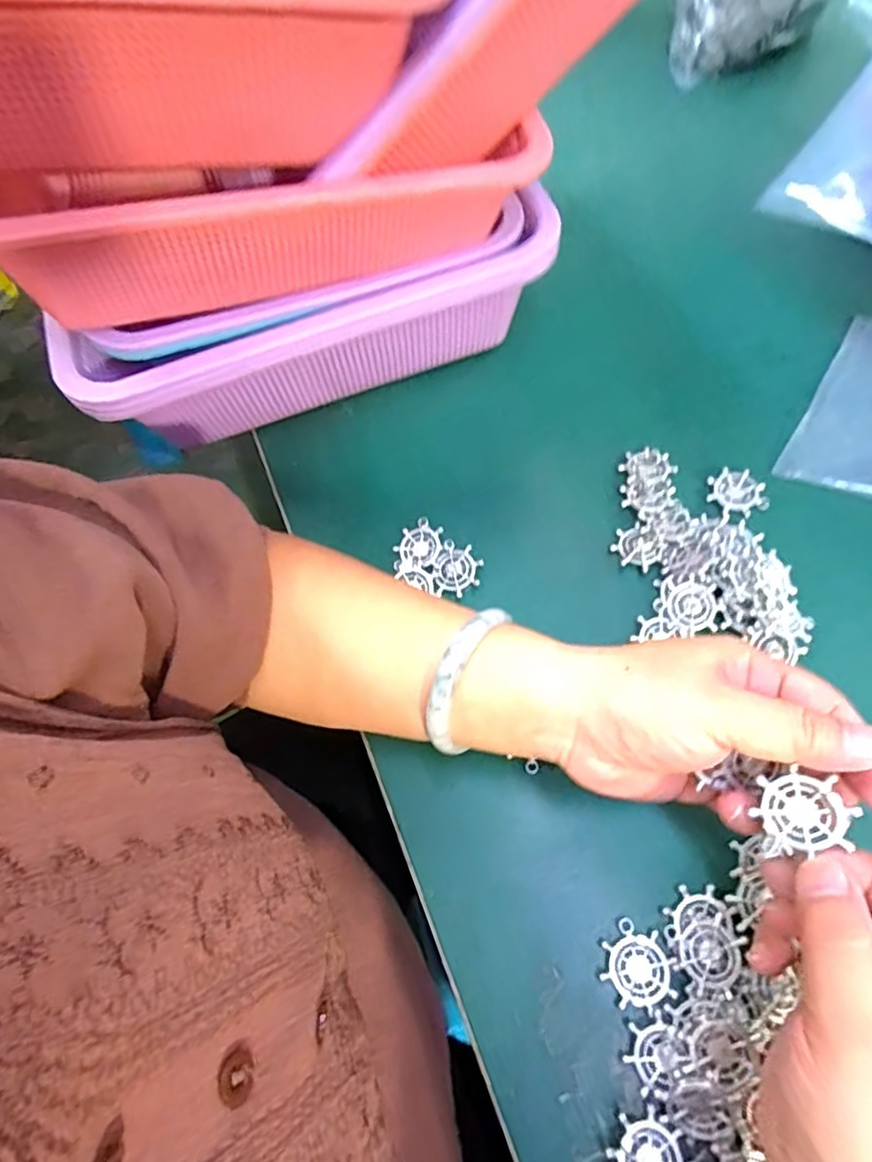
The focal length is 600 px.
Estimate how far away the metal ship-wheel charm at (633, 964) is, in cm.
26.2
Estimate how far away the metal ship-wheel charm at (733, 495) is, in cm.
36.4
